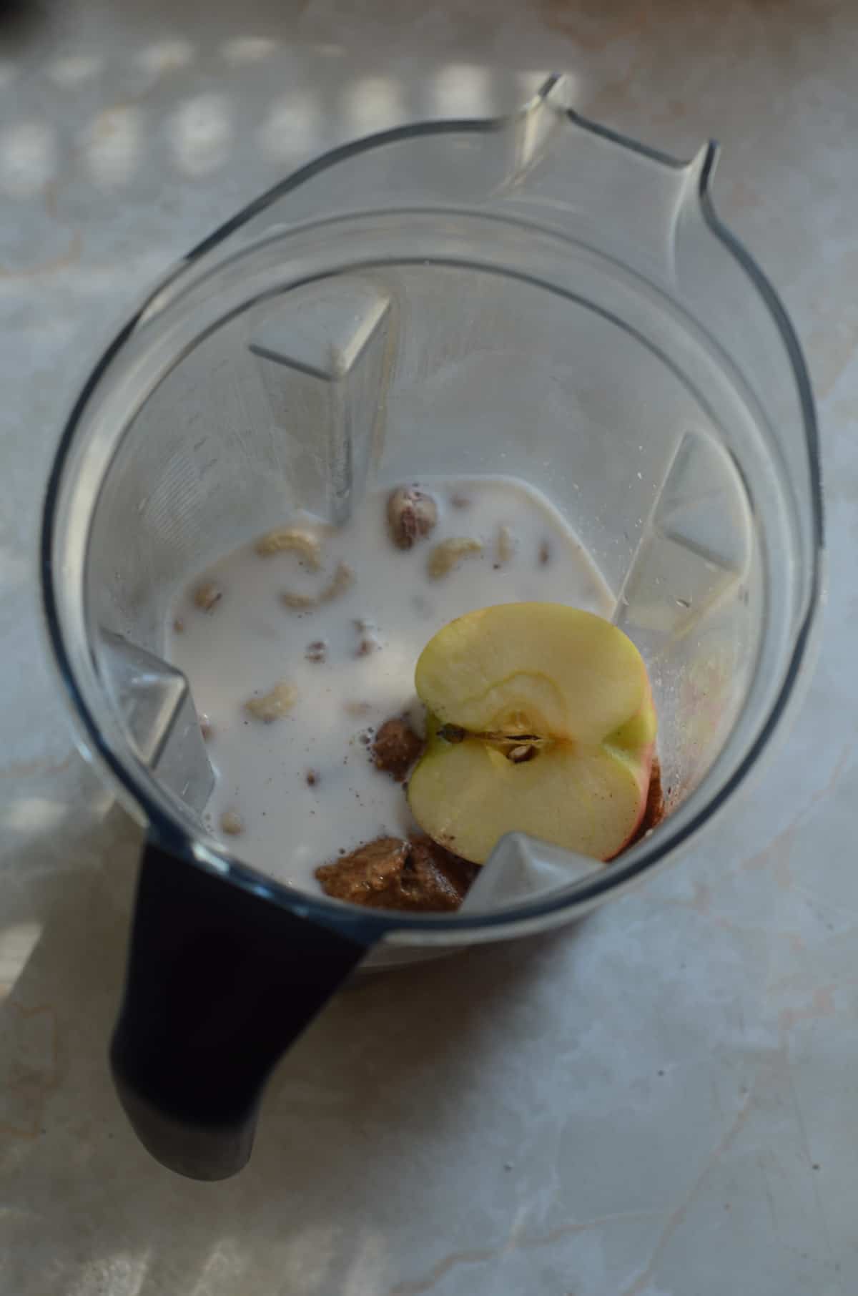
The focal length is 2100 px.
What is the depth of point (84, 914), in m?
0.558
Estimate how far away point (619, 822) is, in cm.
51.8
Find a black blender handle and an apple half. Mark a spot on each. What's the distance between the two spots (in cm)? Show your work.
Black blender handle: at (214, 1007), depth ≈ 42.7 cm
Apple half: at (533, 732), depth ≈ 52.7 cm
Gap in the image plane ≈ 8.7 cm
Depth gap = 52.7 - 42.7 = 10.0 cm
Distance = sqrt(gap in the image plane^2 + depth gap^2) = sqrt(8.7^2 + 10.0^2) = 13.3 cm
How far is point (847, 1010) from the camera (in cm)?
56.3
